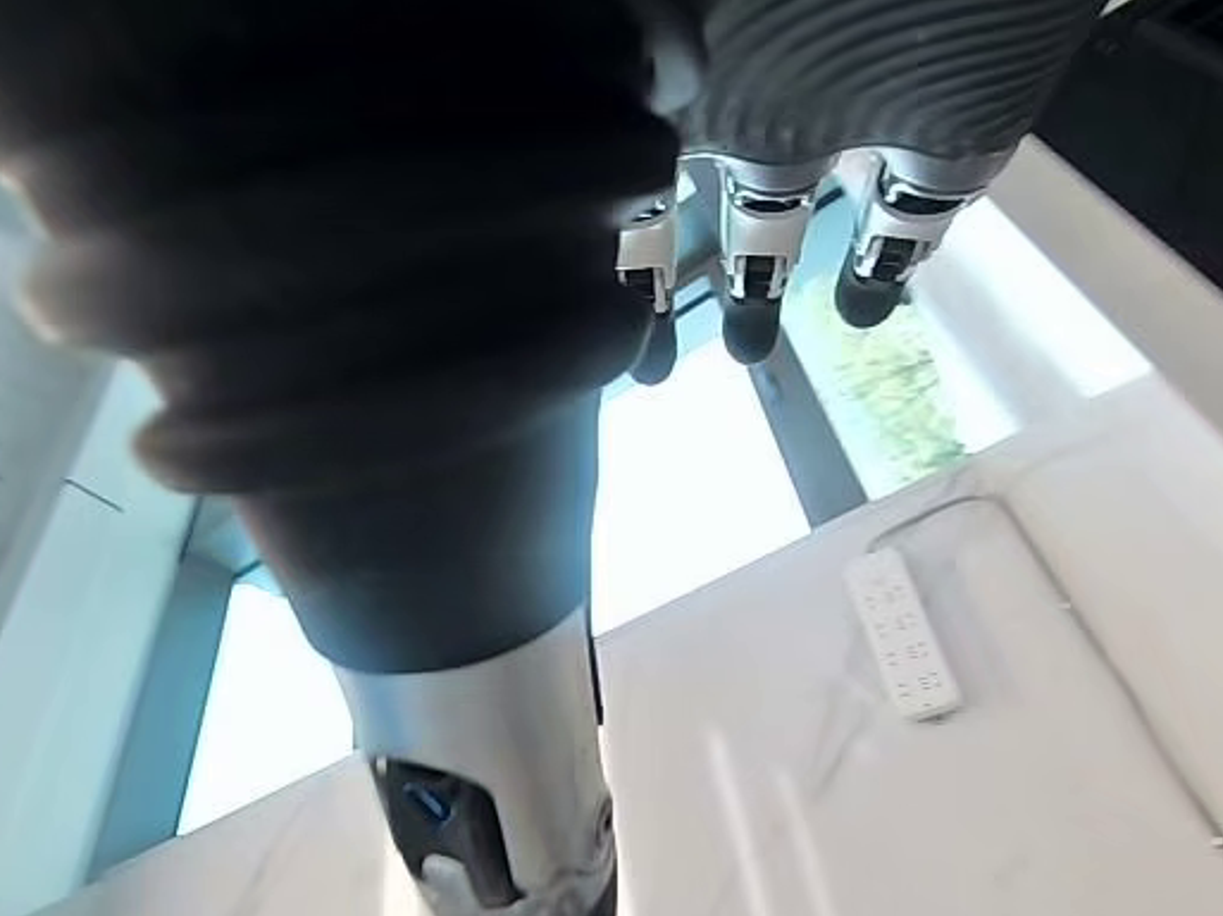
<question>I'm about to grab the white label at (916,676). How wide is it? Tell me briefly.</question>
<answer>Somewhere near 68 mm.</answer>
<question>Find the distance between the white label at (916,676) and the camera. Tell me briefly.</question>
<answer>831 mm, roughly.</answer>
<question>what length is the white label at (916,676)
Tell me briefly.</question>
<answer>Approximately 217 mm.</answer>
